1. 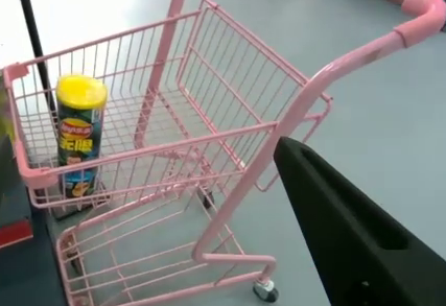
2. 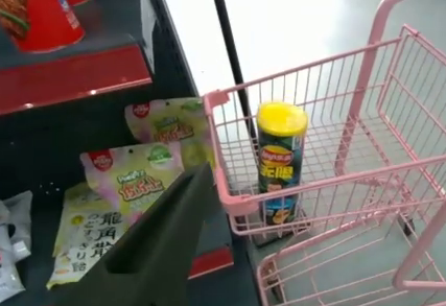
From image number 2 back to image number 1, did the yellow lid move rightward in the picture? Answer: no
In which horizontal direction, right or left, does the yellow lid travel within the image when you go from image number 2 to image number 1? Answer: left
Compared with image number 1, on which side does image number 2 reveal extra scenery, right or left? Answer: left
